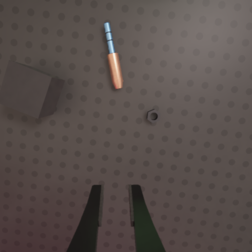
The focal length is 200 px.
Input: How long would a straight line from the nut at (156, 118) to the plug at (113, 58) be, in mm?
Output: Roughly 75mm in a straight line.
Input: Compute the depth of the point at (51, 174) in camera coordinates. Use mm.
Output: Roughly 221mm from the viewpoint.
Input: am i right that the plug at (113, 58) is further from camera than the point at (65, 171)
Output: Nope
Input: Ranking the point at (83, 67) and the point at (48, 238) by distance from the camera, which comes out farther?
Output: It's the point at (48, 238).
Input: Need the closer of the point at (143, 183) and the point at (66, 17) to the camera.
Output: The point at (66, 17), it seems.
